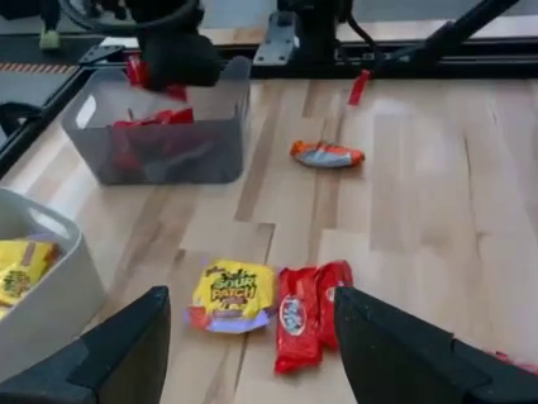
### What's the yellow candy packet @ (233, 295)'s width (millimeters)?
67 millimeters or so.

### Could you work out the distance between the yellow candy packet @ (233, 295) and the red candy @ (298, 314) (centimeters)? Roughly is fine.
Around 5 centimeters.

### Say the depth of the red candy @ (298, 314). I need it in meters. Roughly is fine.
Depth: 0.32 meters.

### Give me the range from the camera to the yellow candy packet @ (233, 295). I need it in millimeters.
About 337 millimeters from the camera.

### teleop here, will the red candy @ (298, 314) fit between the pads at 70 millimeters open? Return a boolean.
true

